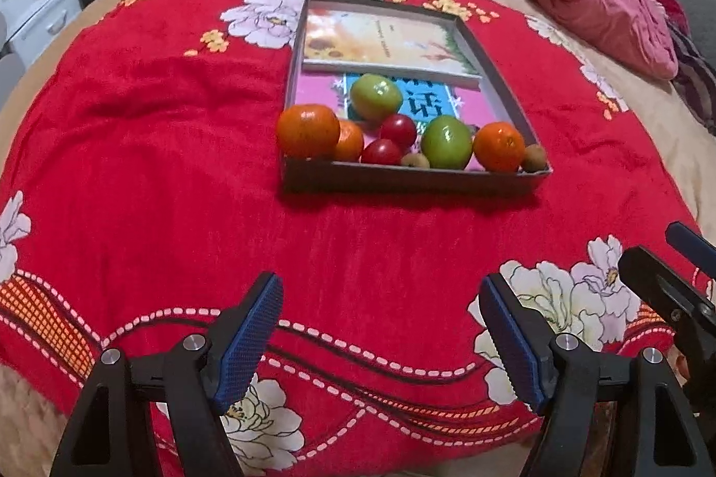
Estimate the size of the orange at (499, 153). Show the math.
Actual span ≈ 3.8 cm
Edges: (499, 121), (499, 172)
Span in the image = 172 - 121 = 51 px
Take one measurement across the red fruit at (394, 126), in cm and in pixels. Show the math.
Actual span ≈ 2.9 cm
Edges: (383, 120), (415, 139)
Span in the image = √((415 - 383)² + (139 - 120)²) = 37 px
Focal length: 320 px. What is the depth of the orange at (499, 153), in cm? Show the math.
Depth = focal length × actual span / span in the image = 320 × 3.8 / 51 = 23.8 cm
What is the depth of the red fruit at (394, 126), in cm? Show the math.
Depth = focal length × actual span / span in the image = 320 × 2.9 / 37 = 25.1 cm
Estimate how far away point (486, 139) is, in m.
0.23
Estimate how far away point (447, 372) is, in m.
0.18
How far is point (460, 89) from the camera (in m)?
0.34
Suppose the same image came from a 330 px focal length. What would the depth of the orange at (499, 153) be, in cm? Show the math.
Depth = focal length × actual span / span in the image = 330 × 3.8 / 51 = 24.6 cm
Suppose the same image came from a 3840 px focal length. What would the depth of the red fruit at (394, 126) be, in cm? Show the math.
Depth = focal length × actual span / span in the image = 3840 × 2.9 / 37 = 301.0 cm
